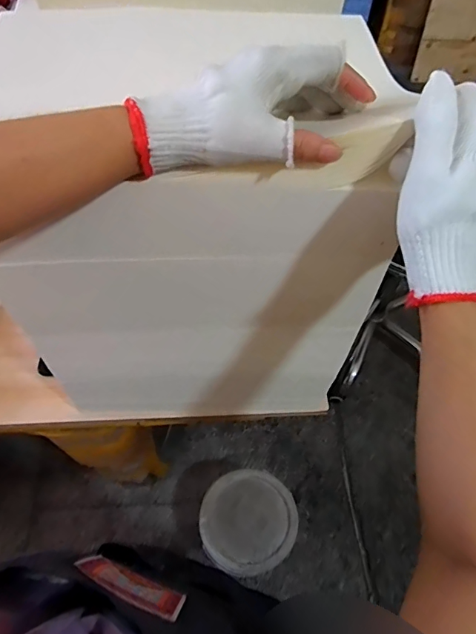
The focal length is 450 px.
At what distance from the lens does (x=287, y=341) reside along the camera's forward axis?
1.767 ft

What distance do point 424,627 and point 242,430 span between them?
4.602 ft

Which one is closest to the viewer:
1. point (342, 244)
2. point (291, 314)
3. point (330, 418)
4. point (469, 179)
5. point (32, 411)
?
point (469, 179)

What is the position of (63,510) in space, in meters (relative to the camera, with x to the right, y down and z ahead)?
(-0.598, 0.664, 1.532)

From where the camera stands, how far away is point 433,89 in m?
0.29

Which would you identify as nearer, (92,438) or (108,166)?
(108,166)

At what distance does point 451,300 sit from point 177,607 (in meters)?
0.29

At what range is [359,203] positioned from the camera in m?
0.35

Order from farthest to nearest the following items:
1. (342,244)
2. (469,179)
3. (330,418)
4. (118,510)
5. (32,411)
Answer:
(330,418)
(118,510)
(32,411)
(342,244)
(469,179)

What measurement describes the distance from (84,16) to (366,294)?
16.38 inches

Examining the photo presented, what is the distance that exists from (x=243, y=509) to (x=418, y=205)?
118.7cm

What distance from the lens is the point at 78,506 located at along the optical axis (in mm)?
1536

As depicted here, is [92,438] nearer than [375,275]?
No

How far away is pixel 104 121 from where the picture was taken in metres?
0.29

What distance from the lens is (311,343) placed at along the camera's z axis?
1.798 feet

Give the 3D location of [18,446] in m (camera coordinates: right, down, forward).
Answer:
(-0.740, 0.436, 1.506)

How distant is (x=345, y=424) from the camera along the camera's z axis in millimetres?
1787

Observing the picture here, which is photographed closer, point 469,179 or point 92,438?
point 469,179

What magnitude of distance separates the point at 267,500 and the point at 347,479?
0.48 meters

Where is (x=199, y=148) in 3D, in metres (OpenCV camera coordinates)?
(-0.026, -0.113, 0.300)

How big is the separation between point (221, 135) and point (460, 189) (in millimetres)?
156

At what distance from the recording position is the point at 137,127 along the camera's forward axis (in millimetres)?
287

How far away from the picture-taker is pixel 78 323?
0.50 meters
